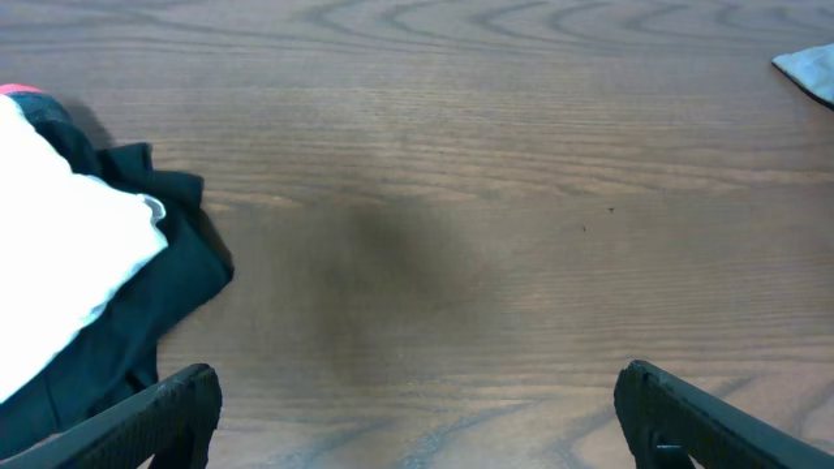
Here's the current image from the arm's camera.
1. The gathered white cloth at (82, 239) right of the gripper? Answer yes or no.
no
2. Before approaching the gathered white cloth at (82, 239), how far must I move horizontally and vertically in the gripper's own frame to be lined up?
20.5 centimeters to the left, 4.2 centimeters down
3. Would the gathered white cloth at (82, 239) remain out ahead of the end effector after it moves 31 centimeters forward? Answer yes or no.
no
